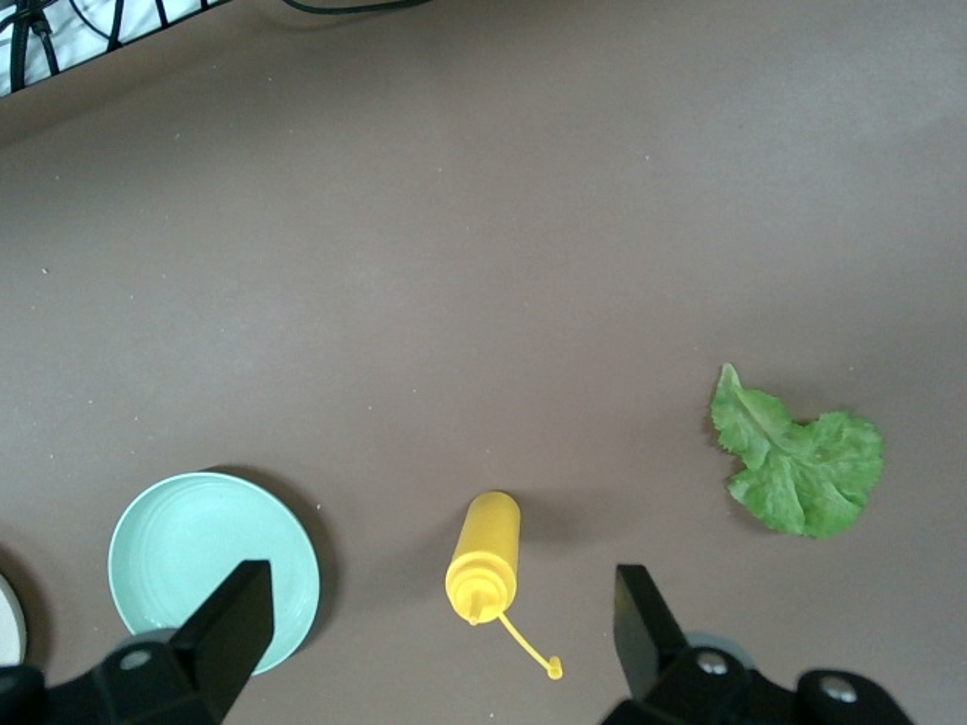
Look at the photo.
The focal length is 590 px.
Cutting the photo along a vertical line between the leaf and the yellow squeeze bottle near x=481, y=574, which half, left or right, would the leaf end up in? right
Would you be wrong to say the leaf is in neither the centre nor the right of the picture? yes
